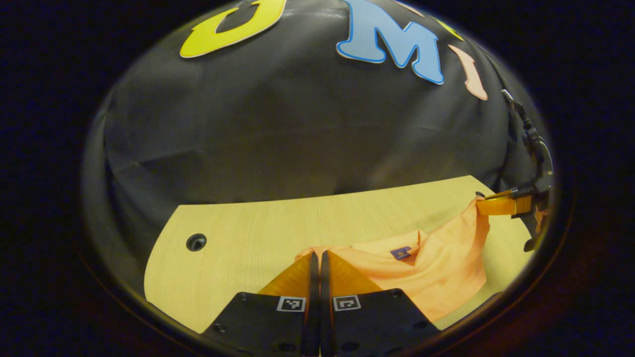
I'd like to know which is nearer the camera: point column 295, row 296 or point column 326, row 228. Point column 295, row 296
Say how far point column 397, row 125 is from point column 307, row 185. Approximately 270 millimeters
Which has the larger depth value, point column 325, row 117 or point column 367, row 154? Point column 367, row 154
